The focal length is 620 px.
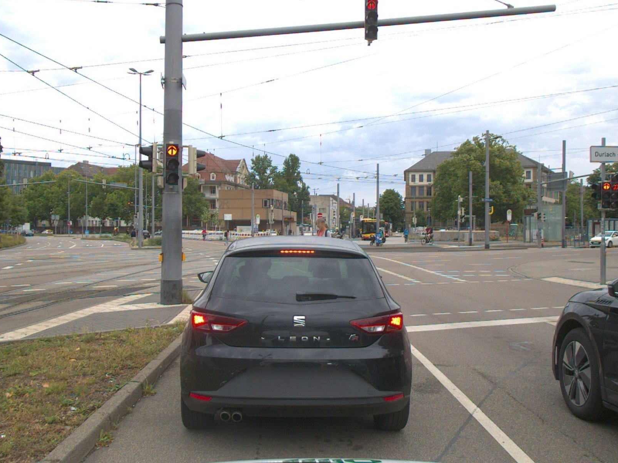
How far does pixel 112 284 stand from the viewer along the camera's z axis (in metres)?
18.4

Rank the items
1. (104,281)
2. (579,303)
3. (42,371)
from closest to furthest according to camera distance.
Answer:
(579,303)
(42,371)
(104,281)

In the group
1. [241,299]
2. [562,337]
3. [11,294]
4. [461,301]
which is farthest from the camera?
[11,294]

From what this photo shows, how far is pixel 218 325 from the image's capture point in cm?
422

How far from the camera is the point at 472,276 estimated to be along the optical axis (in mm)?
23037

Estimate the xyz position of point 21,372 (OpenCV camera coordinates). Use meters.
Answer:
(-2.86, 1.34, 6.16)

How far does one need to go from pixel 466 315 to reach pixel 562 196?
48.2 meters

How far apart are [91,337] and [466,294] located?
1080 cm

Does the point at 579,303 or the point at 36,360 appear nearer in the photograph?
the point at 579,303

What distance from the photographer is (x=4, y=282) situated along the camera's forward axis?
19798 millimetres

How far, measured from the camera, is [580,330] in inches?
213

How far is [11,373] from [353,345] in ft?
12.4

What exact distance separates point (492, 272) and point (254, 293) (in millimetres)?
22026

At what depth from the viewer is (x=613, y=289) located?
4.67 m

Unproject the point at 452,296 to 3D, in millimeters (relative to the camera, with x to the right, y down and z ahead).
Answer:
(3601, 1559, 15758)

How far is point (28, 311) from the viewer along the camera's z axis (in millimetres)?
12469

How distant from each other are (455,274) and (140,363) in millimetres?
18808

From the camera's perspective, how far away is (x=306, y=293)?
4273 mm

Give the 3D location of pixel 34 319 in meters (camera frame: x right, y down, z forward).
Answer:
(-4.86, 1.49, 10.95)

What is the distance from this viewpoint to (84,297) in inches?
574

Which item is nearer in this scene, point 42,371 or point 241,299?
point 241,299

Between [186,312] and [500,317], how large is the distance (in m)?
5.88

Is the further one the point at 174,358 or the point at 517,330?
the point at 517,330
